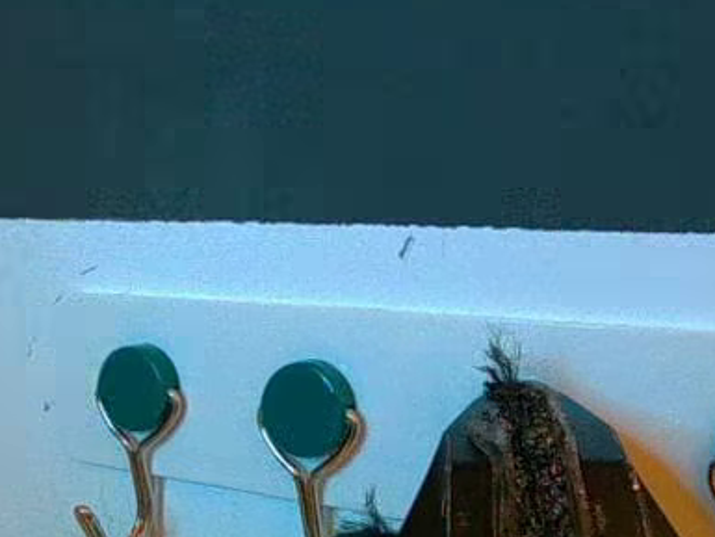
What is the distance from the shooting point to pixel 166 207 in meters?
0.171

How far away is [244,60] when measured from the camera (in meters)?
0.162

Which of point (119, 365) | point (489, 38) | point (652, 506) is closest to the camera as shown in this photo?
point (652, 506)

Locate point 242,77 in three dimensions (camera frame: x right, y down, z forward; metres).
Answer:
(-0.023, -0.039, 0.162)

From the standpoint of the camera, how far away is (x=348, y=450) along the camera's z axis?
14.3cm

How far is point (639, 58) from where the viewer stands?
12.3cm

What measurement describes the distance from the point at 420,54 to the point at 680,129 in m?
0.050

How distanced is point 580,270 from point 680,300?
0.68 inches

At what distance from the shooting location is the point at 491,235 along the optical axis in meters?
0.134

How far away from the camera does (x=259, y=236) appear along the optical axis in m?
0.158

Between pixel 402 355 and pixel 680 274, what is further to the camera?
pixel 402 355

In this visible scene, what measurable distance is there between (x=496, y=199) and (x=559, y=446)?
0.057 meters

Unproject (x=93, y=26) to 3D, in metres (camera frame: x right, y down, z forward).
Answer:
(-0.059, -0.054, 0.182)

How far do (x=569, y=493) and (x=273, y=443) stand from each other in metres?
0.080

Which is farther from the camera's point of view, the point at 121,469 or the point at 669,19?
the point at 121,469

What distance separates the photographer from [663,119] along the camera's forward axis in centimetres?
12.1

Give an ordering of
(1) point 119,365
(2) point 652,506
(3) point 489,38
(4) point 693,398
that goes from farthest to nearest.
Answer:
(1) point 119,365 > (3) point 489,38 > (4) point 693,398 > (2) point 652,506

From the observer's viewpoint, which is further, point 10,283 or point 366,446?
point 10,283

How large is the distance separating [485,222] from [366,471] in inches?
2.07

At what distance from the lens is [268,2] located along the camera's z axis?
0.160 m

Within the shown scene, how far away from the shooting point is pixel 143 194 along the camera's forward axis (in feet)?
0.571

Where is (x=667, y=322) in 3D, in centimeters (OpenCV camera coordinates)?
(5.2, 0.9, 12.0)
